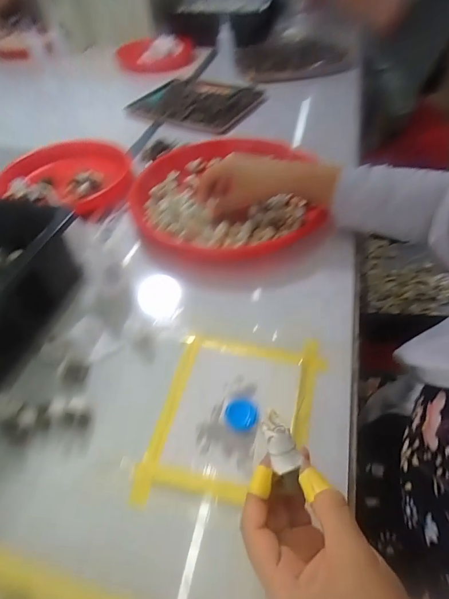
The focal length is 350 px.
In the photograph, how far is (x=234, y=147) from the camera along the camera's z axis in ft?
2.04

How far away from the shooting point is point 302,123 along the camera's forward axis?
1.00 meters

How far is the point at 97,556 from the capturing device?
0.26 metres

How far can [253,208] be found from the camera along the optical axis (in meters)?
0.50

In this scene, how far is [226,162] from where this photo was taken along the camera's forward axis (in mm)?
461

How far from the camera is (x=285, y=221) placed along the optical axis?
48.8cm

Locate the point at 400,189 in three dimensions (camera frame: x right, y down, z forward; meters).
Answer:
(0.204, -0.127, 0.412)

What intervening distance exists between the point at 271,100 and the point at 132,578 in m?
0.87

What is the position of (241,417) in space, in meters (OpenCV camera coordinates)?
(0.016, 0.108, 0.324)

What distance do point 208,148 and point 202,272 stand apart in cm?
26.1

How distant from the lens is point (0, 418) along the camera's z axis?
1.081 ft

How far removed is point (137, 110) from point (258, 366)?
73.1 cm

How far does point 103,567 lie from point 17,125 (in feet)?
4.89

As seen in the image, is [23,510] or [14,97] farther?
[14,97]

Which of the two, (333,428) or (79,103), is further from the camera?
(79,103)

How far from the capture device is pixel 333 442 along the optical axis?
12.76 inches

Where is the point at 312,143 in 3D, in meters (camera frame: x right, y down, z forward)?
(0.297, -0.527, 1.197)

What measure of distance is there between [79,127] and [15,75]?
0.733 feet

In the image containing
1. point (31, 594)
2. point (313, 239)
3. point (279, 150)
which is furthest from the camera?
point (279, 150)

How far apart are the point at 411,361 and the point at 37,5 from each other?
1621mm

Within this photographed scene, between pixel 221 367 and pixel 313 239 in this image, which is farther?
pixel 313 239

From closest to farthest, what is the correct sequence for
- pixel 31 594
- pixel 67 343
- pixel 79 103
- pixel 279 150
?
pixel 31 594
pixel 67 343
pixel 279 150
pixel 79 103

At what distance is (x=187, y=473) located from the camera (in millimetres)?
301
